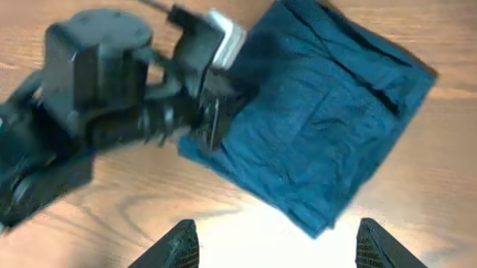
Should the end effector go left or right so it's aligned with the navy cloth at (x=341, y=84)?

right

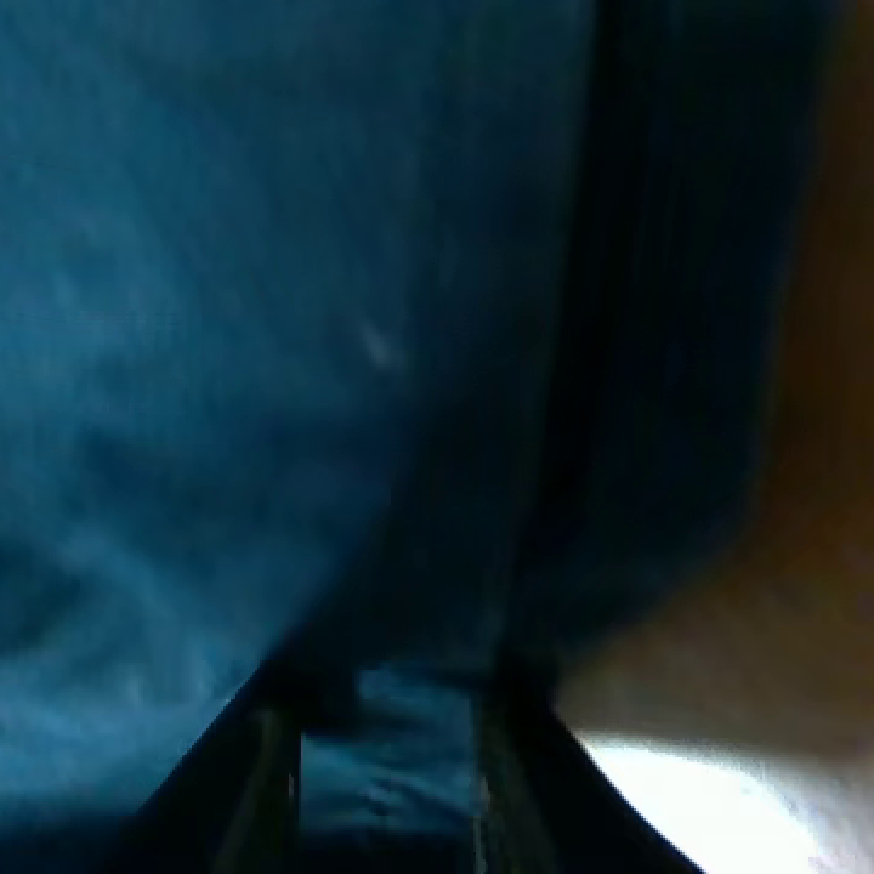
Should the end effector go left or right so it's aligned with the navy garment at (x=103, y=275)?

left

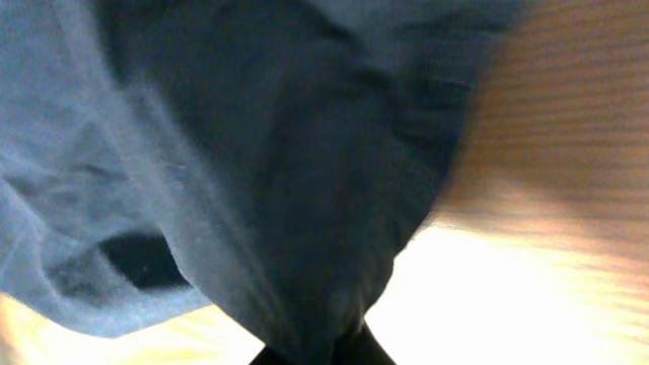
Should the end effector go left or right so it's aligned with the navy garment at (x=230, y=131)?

left

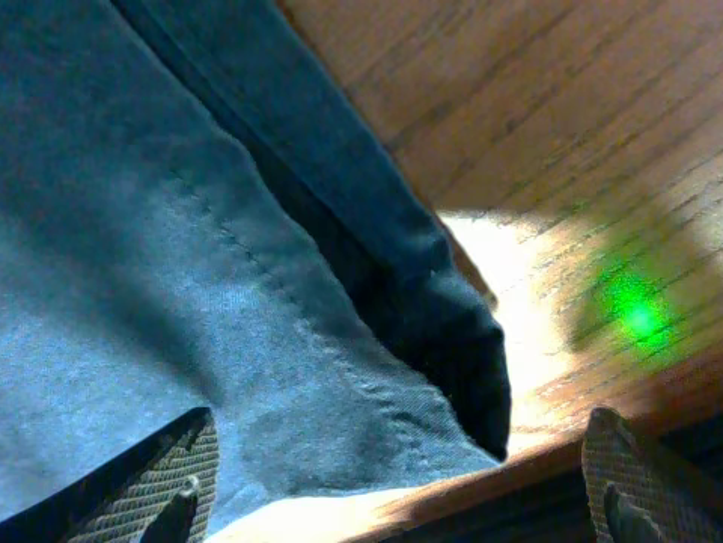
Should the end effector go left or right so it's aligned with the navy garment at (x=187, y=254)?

left

